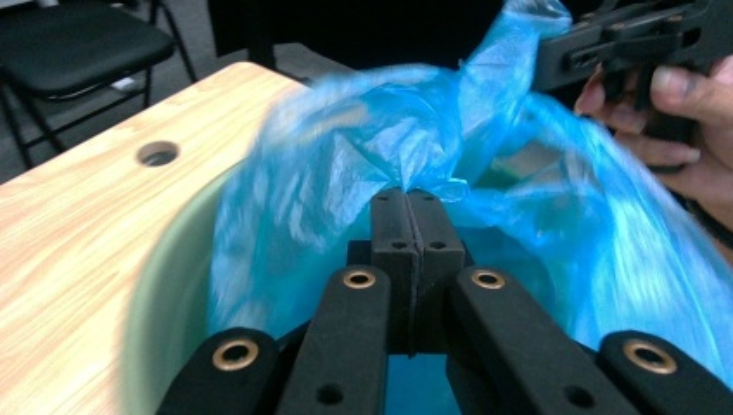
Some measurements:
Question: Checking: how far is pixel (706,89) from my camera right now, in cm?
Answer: 20 cm

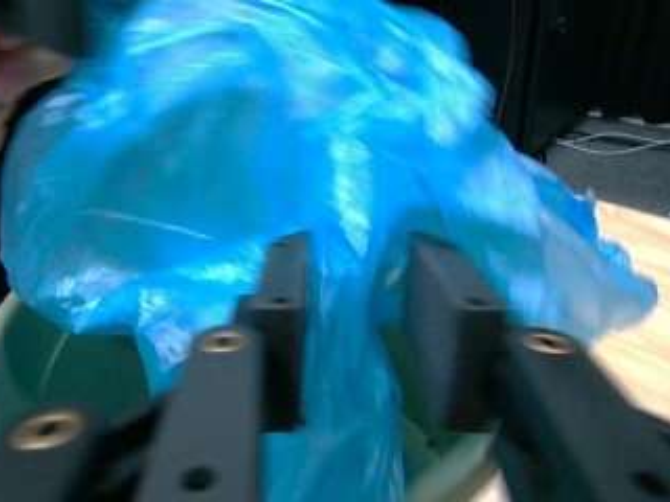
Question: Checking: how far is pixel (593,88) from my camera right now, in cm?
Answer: 206 cm

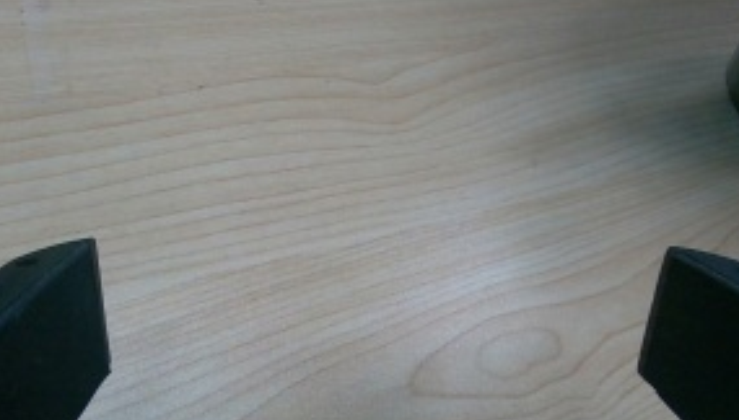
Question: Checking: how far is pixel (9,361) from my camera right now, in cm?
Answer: 6 cm

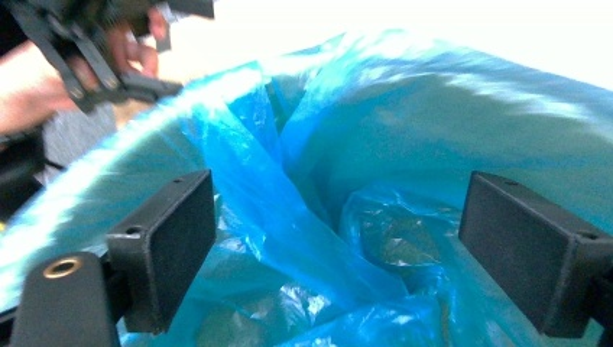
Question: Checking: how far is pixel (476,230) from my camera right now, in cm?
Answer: 9 cm

